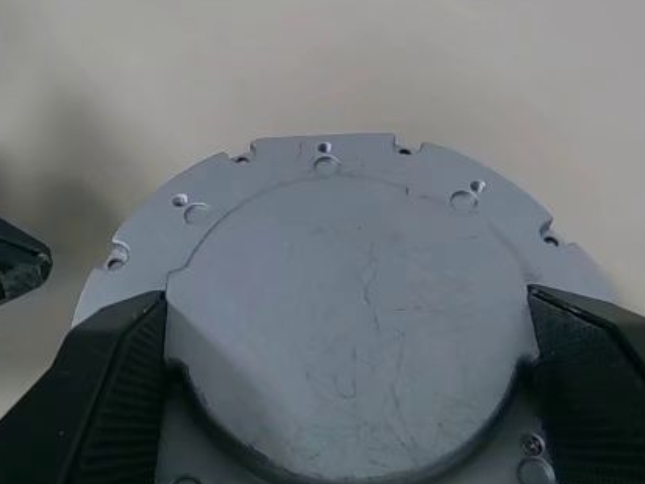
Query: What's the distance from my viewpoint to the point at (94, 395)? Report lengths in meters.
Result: 0.064
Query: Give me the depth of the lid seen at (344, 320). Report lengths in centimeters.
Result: 9.5
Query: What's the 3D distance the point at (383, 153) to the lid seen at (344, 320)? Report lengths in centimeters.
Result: 4.0
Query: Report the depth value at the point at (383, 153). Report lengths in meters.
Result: 0.121
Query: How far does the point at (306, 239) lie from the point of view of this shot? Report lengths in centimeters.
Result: 10.4
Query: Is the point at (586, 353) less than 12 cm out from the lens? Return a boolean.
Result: True
